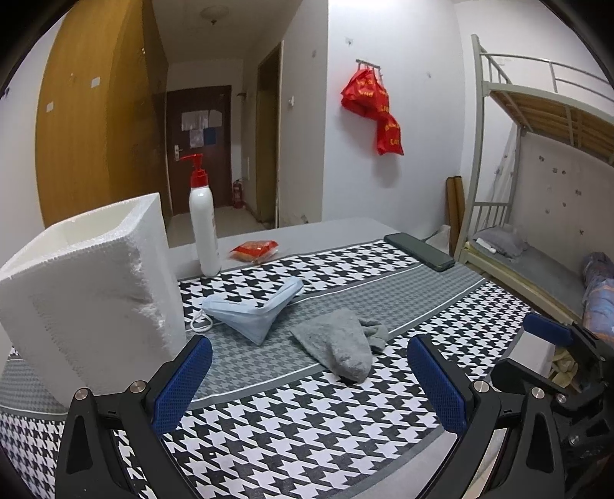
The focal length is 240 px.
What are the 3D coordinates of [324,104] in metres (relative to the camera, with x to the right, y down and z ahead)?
(0.094, -0.957, 1.146)

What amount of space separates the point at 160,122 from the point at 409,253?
3.44 m

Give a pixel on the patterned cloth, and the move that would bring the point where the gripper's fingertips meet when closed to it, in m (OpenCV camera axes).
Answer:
(326,422), offset (0.015, 0.098, 0.040)

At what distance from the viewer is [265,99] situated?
217.5 cm

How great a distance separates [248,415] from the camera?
174 millimetres

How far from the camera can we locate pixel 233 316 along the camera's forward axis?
24.2cm

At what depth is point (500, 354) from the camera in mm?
217

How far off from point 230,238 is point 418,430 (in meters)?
0.49

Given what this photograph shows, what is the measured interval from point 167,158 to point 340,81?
9.835 ft

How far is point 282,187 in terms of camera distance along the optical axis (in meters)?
2.00

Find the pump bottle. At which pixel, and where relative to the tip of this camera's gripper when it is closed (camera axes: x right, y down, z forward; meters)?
[203, 227], offset (-0.160, -0.096, 0.200)

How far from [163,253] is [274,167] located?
2693 mm

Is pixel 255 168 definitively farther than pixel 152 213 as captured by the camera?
Yes

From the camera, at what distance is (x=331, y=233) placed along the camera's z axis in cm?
54.9

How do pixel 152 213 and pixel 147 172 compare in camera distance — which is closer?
pixel 152 213

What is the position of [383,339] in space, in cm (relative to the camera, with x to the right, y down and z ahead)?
(8.2, 7.9, 24.0)

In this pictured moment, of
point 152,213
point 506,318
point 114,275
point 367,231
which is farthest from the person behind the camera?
point 367,231

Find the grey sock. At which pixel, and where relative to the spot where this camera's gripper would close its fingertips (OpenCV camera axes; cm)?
(343, 344), offset (3.5, 4.2, 9.4)

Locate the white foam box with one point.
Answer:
(90,296)

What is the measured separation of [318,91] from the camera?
1.17 m

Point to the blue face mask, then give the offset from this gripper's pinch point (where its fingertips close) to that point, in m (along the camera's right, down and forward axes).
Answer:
[255, 309], offset (-0.054, 0.008, 0.104)

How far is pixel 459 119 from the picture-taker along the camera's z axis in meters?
1.60
